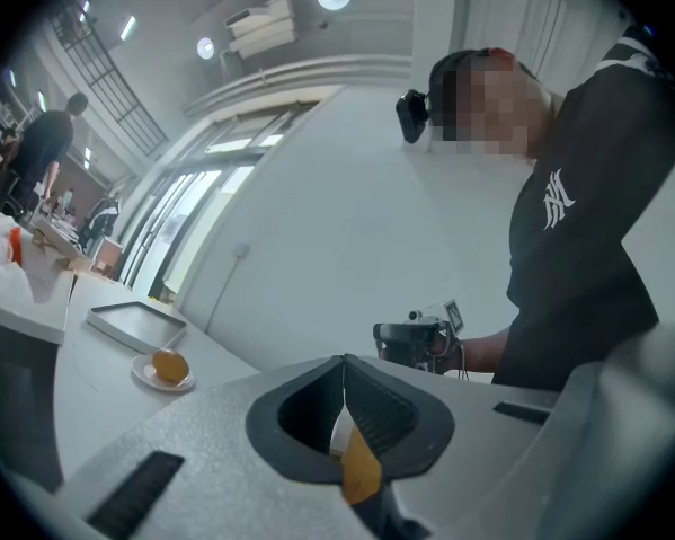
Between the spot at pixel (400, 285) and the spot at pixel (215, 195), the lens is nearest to the spot at pixel (400, 285).
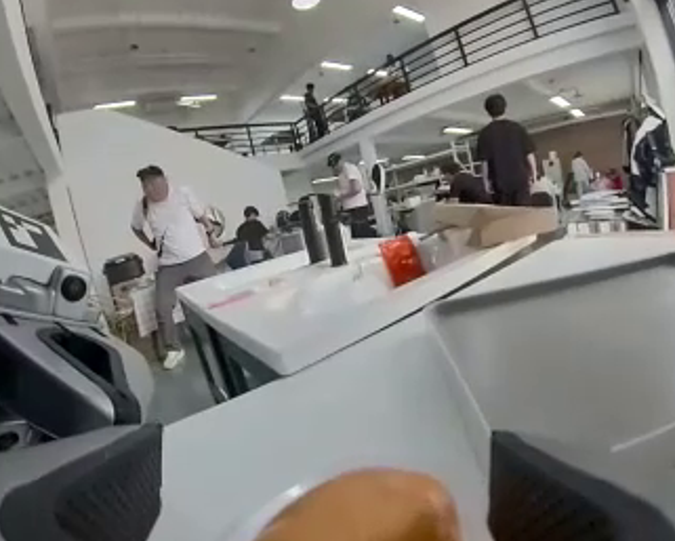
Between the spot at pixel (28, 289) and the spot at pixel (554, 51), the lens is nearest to the spot at pixel (28, 289).
